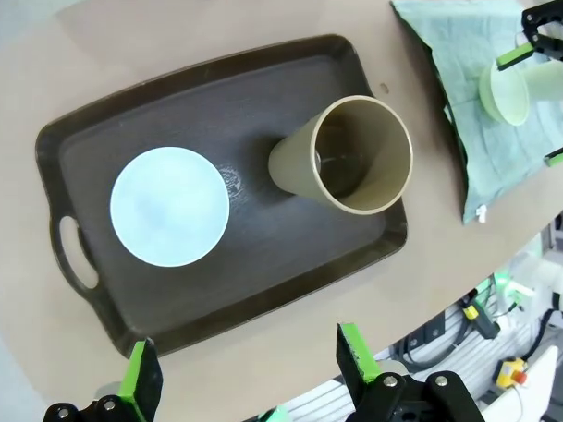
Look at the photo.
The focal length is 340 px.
> Is the surface at (163, 45) less than 6 inches from the camera?
no
> How far does the surface at (492, 406) lie from the point of view of this shot (inches)? A rough figure will do.
28 inches
> Relative to the camera, is the surface at (192, 409) nearer than the surface at (561, 230)?
yes
> how far away is the surface at (138, 37) from the camera in this shot
Use inches. A rough figure will do.
13 inches
> What's the distance from my viewpoint to the surface at (119, 376) (inches)? A rough figure will do.
14 inches
> Depth estimate for the surface at (130, 131), please. Use inches. A rough figure will do.
13 inches
> Can you estimate how far the surface at (119, 376) is from the surface at (163, 45) (inches)? A rough figure will do.
16 inches
